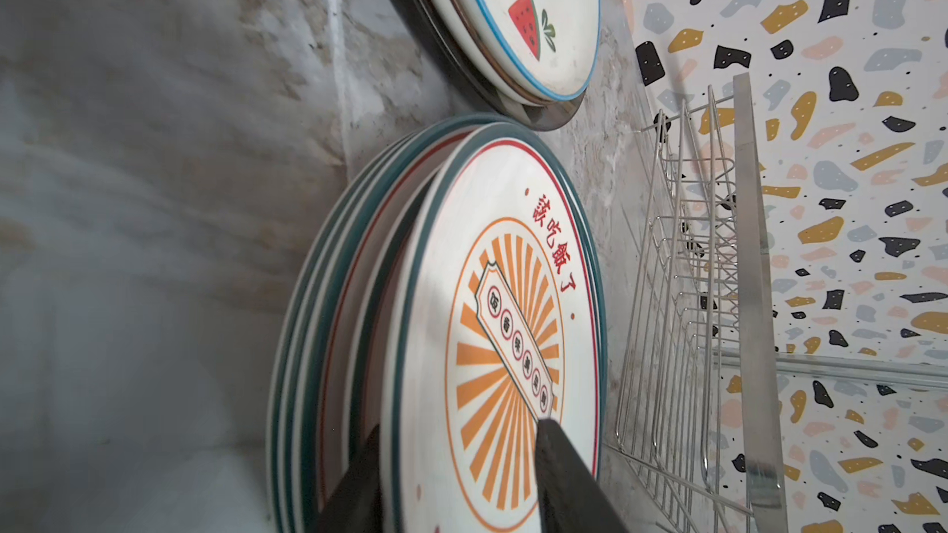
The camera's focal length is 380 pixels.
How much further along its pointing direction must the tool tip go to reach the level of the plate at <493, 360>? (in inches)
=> about 1.7 inches
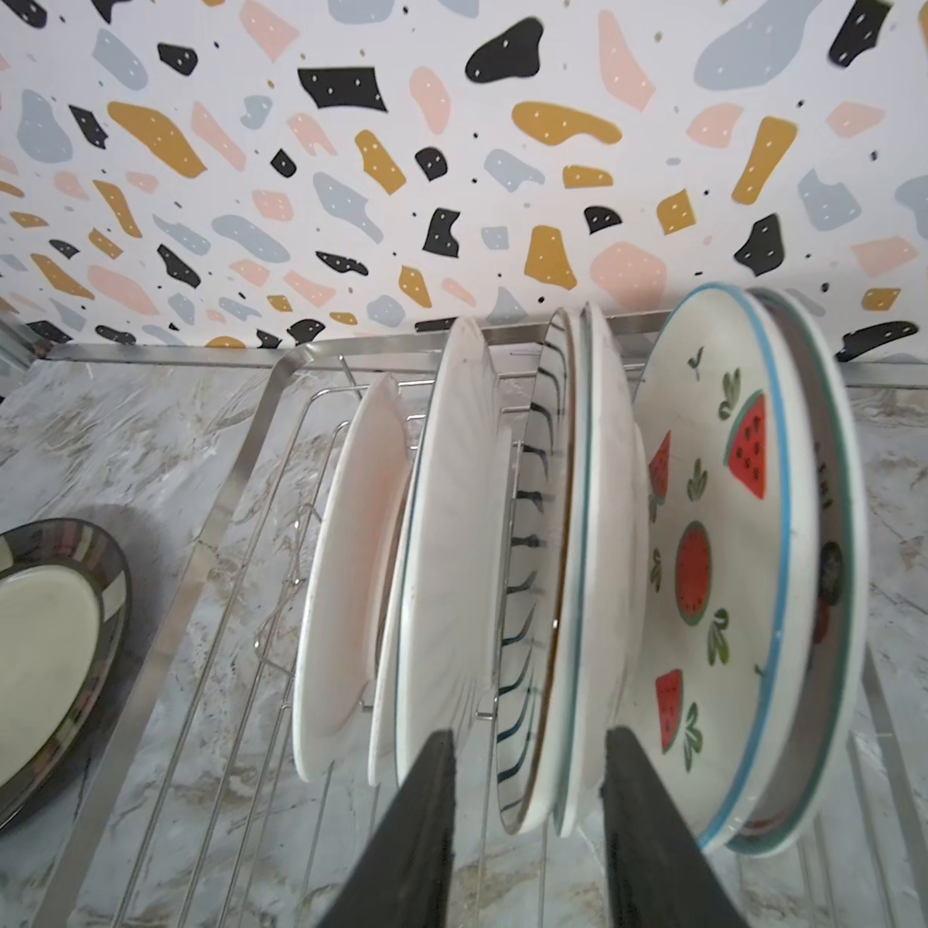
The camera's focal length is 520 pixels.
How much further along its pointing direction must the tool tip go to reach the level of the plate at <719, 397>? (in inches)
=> about 5.4 inches
